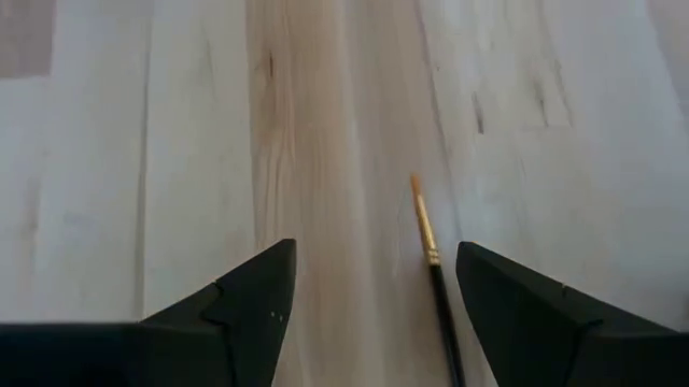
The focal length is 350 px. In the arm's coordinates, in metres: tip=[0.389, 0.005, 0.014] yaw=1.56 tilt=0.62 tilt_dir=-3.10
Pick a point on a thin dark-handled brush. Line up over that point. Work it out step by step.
Thin dark-handled brush: pixel (432, 263)
Spot straight below the gripper: (374, 260)
Error right in the picture ≈ 0.022 m
Error up in the picture ≈ -0.001 m
Picture right, in the arm's axes = (cos(yaw), sin(yaw)) = (cos(1.56), sin(1.56)) = (0.011, 1.000)
Picture up, in the arm's axes = (-sin(yaw), cos(yaw)) = (-1.000, 0.011)
Move = error right * picture right + error up * picture up = 0.022 * (0.011, 1.000) + (-0.001) * (-1.000, 0.011) = (0.001, 0.022) m
Target = tip + move = (0.389, 0.005) + (0.001, 0.022) = (0.390, 0.027) m
Distance to move = sqrt(0.001^2 + 0.022^2) = 0.022 m
Lined up before the move (within 0.02 m)? 0.022 >= 0.02, so no
